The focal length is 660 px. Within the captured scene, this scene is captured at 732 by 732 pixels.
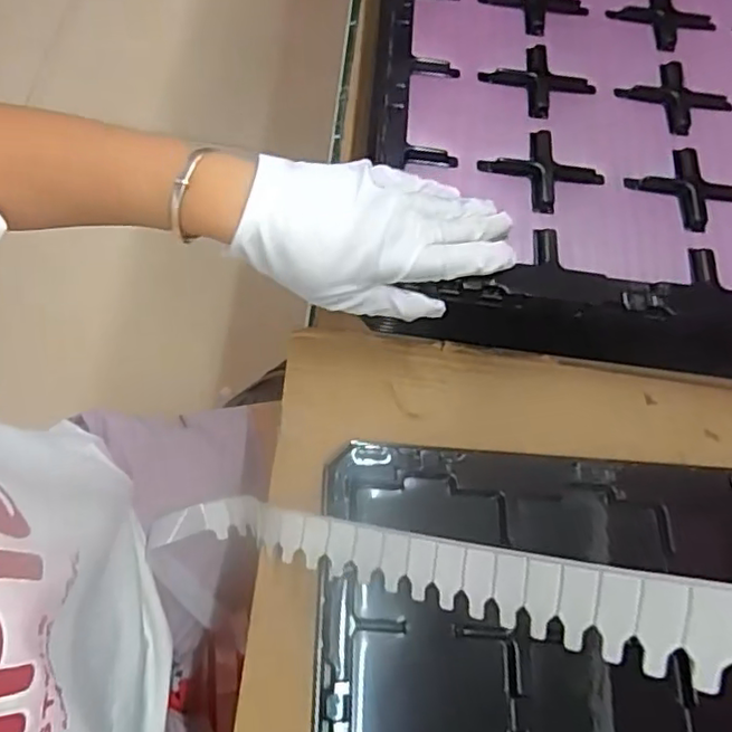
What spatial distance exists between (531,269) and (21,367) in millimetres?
1031

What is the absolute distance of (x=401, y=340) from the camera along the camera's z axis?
19.42 inches

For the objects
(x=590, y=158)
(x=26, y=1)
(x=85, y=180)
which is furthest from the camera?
(x=26, y=1)

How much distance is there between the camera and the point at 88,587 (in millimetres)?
395

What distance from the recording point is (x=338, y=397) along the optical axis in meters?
0.474

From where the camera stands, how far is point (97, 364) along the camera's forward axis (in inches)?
46.69

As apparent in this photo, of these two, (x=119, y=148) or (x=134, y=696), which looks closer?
(x=119, y=148)

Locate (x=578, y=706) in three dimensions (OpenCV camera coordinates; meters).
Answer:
(0.117, 0.187, 0.423)

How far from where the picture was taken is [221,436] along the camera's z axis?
584 mm

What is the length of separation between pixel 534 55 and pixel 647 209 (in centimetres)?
14.5

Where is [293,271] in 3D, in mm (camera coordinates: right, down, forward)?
(-44, -58, 383)

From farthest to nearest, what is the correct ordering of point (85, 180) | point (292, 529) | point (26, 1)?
1. point (26, 1)
2. point (292, 529)
3. point (85, 180)

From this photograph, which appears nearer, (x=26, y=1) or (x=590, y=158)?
(x=590, y=158)

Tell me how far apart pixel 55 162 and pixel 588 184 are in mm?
353

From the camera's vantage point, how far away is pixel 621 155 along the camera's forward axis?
47.2cm

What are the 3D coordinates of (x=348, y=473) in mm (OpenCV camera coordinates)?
(-13, 65, 443)

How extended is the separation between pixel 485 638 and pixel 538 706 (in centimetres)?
4.3

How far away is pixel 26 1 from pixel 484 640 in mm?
1895

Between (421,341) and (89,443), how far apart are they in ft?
0.884

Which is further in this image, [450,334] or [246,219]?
[450,334]

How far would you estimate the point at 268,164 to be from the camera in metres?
0.376

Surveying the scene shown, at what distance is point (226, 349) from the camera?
1175mm

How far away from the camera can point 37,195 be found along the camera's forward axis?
36.2cm
